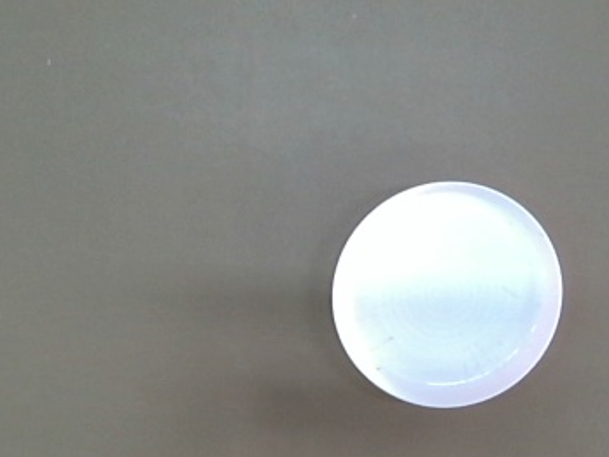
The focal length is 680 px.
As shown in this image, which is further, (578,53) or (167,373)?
(167,373)

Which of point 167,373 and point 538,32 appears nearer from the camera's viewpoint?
point 538,32

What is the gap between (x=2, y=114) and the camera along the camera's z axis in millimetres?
563

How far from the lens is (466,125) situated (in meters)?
0.544

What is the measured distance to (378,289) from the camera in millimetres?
552

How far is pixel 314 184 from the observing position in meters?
0.554

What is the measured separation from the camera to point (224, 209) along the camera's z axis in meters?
0.559

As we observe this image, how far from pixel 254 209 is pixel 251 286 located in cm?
6.3

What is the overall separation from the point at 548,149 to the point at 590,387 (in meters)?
0.205

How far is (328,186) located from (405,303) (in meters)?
0.114

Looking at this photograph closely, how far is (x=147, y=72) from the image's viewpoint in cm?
55.4

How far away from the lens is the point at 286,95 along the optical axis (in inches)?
21.63

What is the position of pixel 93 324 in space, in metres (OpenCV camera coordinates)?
(-0.176, 0.081, 0.573)

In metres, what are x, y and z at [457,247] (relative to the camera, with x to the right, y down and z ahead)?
(0.124, 0.016, 0.545)

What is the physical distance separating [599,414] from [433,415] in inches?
5.68

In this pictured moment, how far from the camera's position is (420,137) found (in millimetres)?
546

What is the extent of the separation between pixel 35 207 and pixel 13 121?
2.71 inches

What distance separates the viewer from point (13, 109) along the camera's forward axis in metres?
0.562

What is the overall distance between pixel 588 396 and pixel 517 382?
71 mm

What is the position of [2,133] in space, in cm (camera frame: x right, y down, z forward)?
(-24.0, -7.4, 56.4)

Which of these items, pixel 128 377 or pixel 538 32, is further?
pixel 128 377
